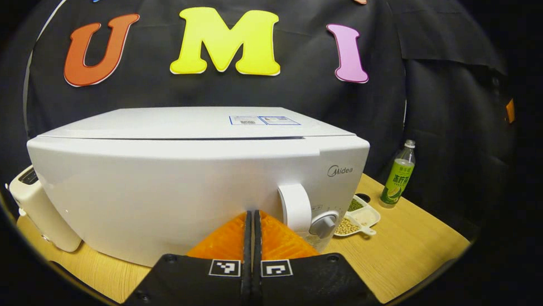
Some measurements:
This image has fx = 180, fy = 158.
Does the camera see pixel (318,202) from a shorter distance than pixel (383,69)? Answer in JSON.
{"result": true}
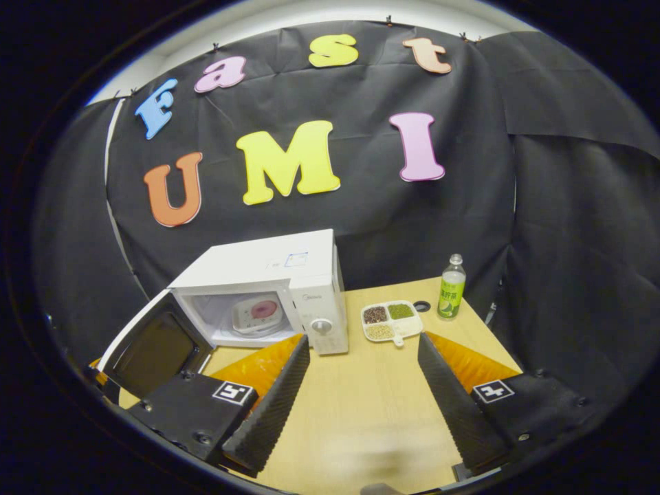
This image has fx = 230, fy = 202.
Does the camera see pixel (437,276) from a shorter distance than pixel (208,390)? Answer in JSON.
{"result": false}
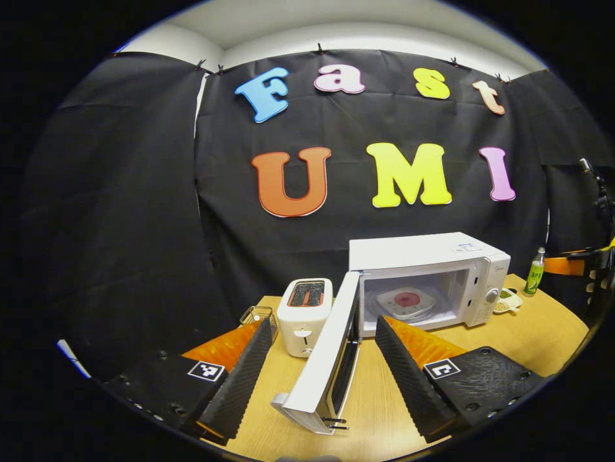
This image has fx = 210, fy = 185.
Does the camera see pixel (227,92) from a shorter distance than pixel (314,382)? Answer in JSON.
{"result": false}
